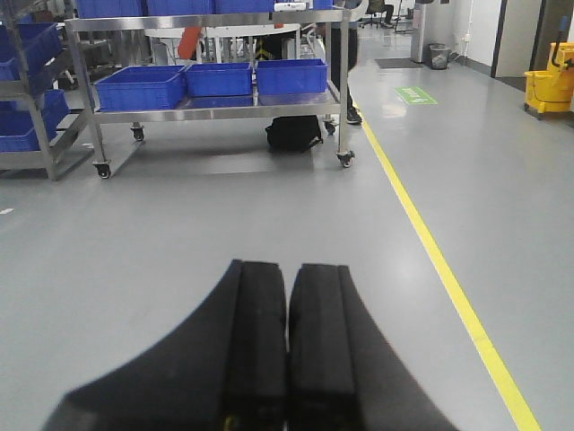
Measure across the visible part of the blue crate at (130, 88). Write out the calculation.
True size ≈ 49.7 cm
Edges: (97, 89), (185, 87)
Size in pixels = sqrt((185 - 97)^2 + (89 - 87)^2) = 88 px
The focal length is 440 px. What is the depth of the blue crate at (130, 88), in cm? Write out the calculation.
Distance = focal length * true size / size in pixels = 440 * 49.7 / 88 = 248.5 cm
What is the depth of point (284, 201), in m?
2.225
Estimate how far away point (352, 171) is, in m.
2.554
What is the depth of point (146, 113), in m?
2.442
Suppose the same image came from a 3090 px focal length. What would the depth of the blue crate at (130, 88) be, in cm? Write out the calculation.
Distance = focal length * true size / size in pixels = 3090 * 49.7 / 88 = 1745.1 cm
